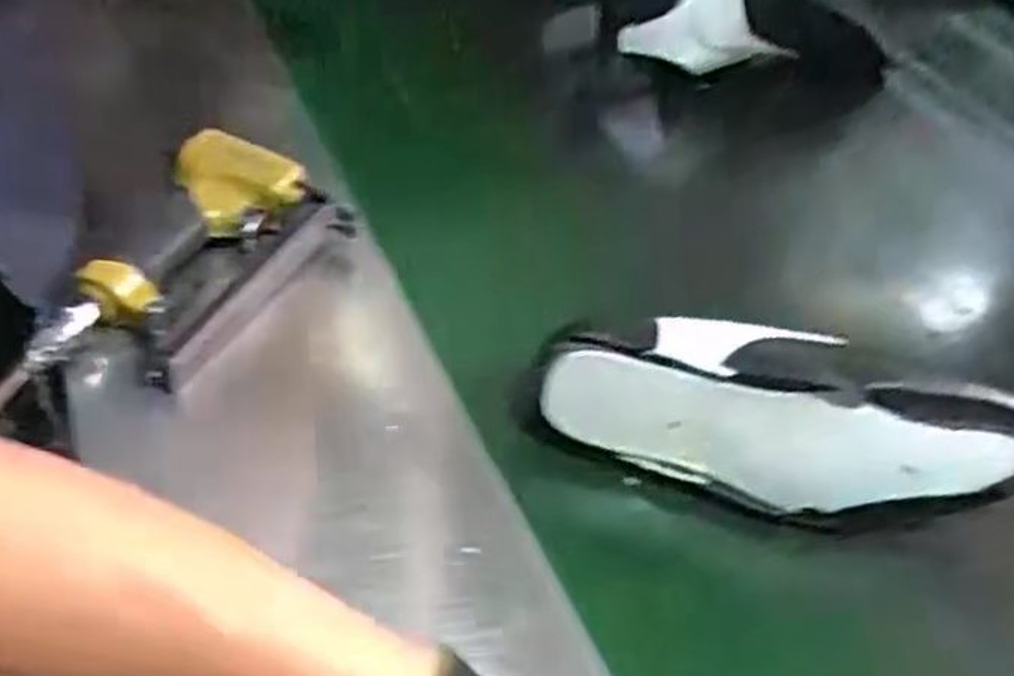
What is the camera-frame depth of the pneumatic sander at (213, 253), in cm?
62.8
